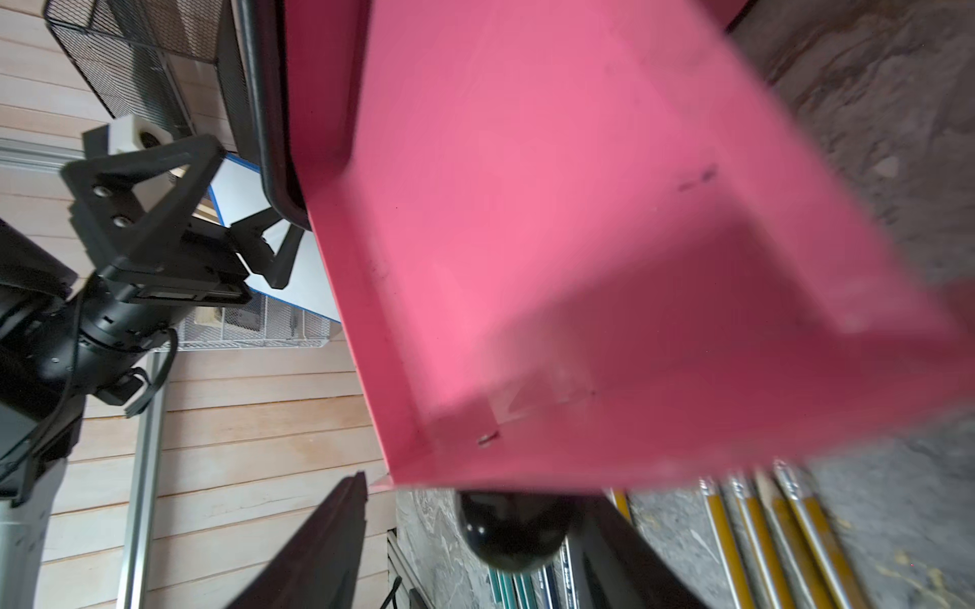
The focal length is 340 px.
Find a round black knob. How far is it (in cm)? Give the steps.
Pixel: (509, 531)
Edge pixels: (459, 531), (566, 535)
Size in the image = √((566 - 459)² + (535 - 531)²) = 107 px
Real size ≈ 2.6 cm
Distance from the camera = focal length · real size / size in the image = 340 · 2.6 / 107 = 8.3 cm
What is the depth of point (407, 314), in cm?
16.5
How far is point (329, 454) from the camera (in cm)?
71.9
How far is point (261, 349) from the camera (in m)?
0.72
